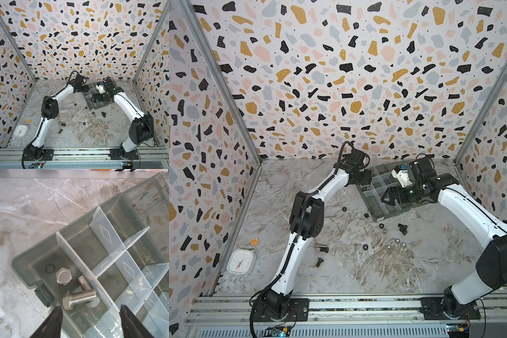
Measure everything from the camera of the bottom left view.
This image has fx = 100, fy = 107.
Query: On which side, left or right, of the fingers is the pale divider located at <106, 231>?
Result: Right.
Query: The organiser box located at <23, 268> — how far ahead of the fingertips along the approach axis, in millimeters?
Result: 34 mm.
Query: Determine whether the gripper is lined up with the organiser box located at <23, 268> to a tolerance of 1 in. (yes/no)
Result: No.
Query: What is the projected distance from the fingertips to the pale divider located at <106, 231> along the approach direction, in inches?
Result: 3.7 in.
